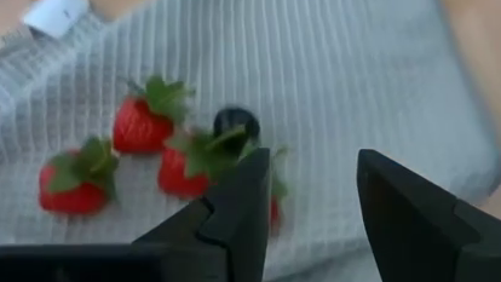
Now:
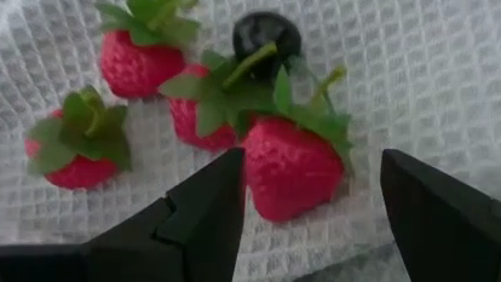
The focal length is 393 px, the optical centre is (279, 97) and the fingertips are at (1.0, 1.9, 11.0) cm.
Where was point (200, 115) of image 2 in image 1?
[187, 164]
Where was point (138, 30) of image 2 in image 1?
[151, 103]
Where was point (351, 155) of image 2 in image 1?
[284, 209]
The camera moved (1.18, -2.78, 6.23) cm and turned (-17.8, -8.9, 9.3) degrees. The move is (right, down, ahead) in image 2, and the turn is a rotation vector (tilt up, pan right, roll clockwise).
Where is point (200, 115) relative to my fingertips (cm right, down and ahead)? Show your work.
In image 1: (187, 164)
Lens distortion: small
Corrected for the turn = (187, 164) rotated by (17.8, 8.9, -9.3) degrees = (252, 50)
Shift in y = 50 − 115 = -65 px
Pixels from centre = 50 − 97 = -47 px
Depth = (focal length × move down − pixels from centre × move ahead) / shift = (393 × (-2.78) − (-47) × 6.23) / (-65) = (-1092.54 − (-292.81)) / (-65) = -799.73 / (-65) = 12.3 cm
Right of the camera = (x − centre x) × depth / focal length = (200 − 279) × 12.3 / 393 = -2.5 cm
Down from the camera = (y − centre y) × depth / focal length = (115 − 97) × 12.3 / 393 = 0.6 cm
From the fingertips = (right, down, depth) − fingertips = (-2.5, 0.6, 12.3) − (1.0, 1.9, 11.0) = (-3.5, -1.3, 1.3) cm
Would the fingertips close on that exact spot? no
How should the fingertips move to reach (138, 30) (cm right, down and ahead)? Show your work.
In image 1: (151, 103)
Lens distortion: small
Corrected for the turn = (151, 103) rotated by (17.8, 8.9, -9.3) degrees = (205, -4)
Shift in x = 205 − 138 = 67 px
Pixels from centre = 205 − 279 = -74 px
Depth = (focal length × move right − pixels from centre × move ahead) / shift = (393 × 1.18 − (-74) × 6.23) / 67 = (463.74 − (-461.02)) / 67 = 924.76 / 67 = 13.8 cm
Right of the camera = (x − centre x) × depth / focal length = (138 − 279) × 13.8 / 393 = -5.0 cm
Down from the camera = (y − centre y) × depth / focal length = (30 − 97) × 13.8 / 393 = -2.4 cm
From the fingertips = (right, down, depth) − fingertips = (-5.0, -2.4, 13.8) − (1.0, 1.9, 11.0) = (-6.0, -4.3, 2.8) cm
Would the fingertips close on that exact spot? no
